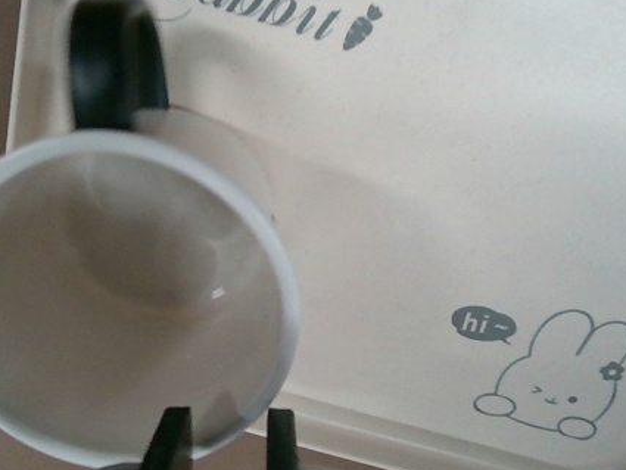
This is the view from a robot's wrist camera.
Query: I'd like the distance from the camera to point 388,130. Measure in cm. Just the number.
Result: 21.2
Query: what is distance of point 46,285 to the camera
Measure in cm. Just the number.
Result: 19.5
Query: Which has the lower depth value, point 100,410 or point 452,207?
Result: point 100,410
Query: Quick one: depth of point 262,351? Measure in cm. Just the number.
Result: 17.5
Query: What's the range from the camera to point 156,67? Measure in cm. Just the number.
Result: 17.3
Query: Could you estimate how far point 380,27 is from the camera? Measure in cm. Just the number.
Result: 19.8
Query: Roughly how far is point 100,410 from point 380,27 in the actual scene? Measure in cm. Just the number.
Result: 15.8
